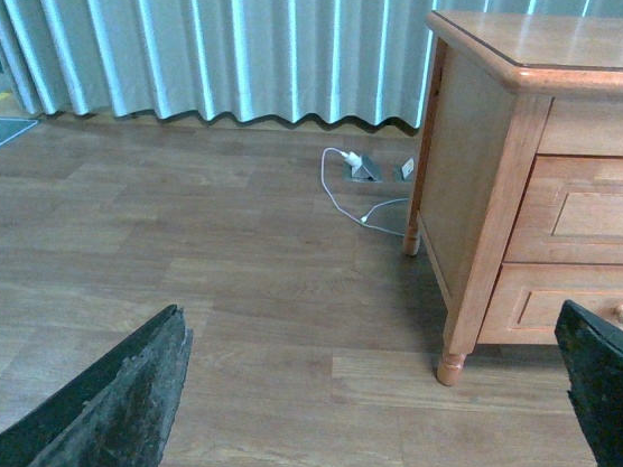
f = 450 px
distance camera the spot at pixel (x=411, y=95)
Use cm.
164.5 centimetres

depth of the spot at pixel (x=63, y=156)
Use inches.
59.2 inches

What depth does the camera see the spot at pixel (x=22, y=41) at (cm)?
154.2 centimetres

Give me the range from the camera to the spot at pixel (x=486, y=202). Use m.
0.516 metres

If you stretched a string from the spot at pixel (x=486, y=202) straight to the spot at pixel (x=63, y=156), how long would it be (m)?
1.447 metres

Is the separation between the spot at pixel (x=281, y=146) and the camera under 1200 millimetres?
no

